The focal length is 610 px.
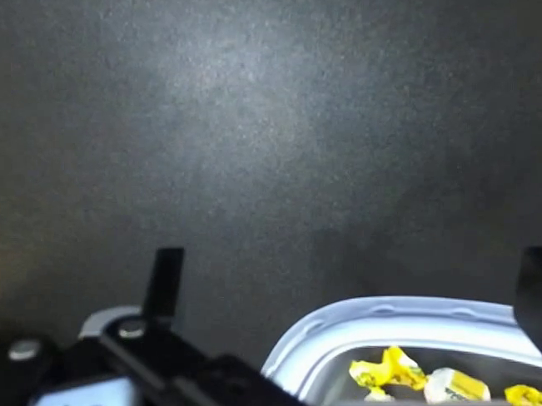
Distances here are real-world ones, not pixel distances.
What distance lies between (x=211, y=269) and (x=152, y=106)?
0.252ft

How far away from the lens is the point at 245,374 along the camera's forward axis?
0.308 ft

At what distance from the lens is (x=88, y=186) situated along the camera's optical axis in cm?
27.8

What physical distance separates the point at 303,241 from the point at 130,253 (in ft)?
0.26

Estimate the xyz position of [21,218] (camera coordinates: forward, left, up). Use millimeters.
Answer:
(288, 120, -7)

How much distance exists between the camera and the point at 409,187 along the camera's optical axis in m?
0.25

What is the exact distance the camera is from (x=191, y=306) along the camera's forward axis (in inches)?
10.69

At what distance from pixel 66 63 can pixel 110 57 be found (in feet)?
0.07

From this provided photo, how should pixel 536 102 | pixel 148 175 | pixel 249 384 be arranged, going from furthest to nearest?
pixel 148 175
pixel 536 102
pixel 249 384

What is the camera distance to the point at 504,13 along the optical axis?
0.774 ft

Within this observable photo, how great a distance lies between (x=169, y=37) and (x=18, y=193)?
10.4 cm

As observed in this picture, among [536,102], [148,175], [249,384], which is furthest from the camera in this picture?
[148,175]

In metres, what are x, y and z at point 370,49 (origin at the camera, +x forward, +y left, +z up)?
(0.247, -0.039, 0.061)

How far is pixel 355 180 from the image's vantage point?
0.827 ft

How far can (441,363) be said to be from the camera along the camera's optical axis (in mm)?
221

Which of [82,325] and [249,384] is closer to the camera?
[249,384]

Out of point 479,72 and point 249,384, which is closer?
point 249,384

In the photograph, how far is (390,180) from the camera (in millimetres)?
249

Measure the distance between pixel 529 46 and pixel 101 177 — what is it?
7.27 inches

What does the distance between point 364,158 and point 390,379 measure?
0.287 ft

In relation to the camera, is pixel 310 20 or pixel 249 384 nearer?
pixel 249 384

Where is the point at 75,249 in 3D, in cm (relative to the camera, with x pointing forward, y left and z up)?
(28.2, 9.2, -2.2)

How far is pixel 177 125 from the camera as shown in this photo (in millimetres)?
267
